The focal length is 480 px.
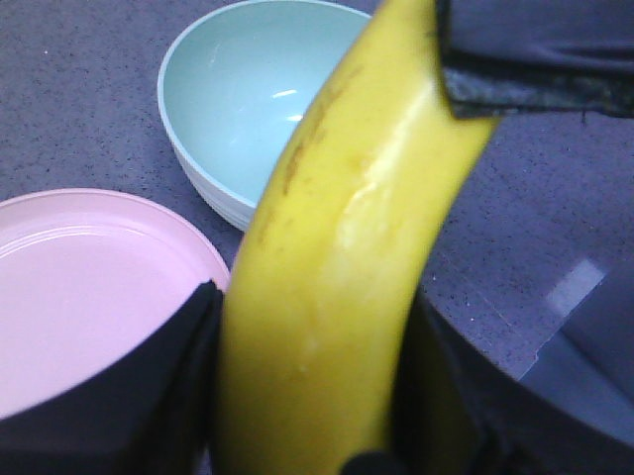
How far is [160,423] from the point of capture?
0.075 m

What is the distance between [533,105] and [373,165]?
0.031 metres

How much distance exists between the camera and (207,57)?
13.52 inches

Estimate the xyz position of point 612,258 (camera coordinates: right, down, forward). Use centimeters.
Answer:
(24.7, 3.6, 41.0)

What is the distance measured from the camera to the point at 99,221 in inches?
12.78

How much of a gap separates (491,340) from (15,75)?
0.426 meters

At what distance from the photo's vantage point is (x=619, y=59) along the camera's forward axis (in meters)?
0.082

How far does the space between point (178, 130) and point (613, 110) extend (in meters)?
0.267

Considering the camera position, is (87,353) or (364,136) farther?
(87,353)

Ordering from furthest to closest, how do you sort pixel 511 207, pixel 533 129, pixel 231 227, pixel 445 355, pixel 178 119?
pixel 533 129
pixel 511 207
pixel 231 227
pixel 178 119
pixel 445 355

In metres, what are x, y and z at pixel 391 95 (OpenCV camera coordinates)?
(0.014, -0.024, 0.095)

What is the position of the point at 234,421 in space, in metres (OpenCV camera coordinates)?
(-0.017, 0.042, 0.100)

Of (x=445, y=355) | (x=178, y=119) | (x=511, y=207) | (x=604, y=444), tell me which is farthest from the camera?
(x=511, y=207)

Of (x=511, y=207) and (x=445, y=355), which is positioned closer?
(x=445, y=355)

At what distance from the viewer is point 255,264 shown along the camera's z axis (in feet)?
0.327

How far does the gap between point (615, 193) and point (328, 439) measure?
0.456 meters

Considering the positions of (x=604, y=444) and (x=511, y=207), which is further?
(x=511, y=207)

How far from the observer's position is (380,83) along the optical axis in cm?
9.7

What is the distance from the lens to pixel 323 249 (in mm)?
93

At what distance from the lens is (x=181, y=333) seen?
0.093 meters

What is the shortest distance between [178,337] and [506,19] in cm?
8.2

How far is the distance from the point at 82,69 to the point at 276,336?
1.324ft

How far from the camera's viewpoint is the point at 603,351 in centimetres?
36.1
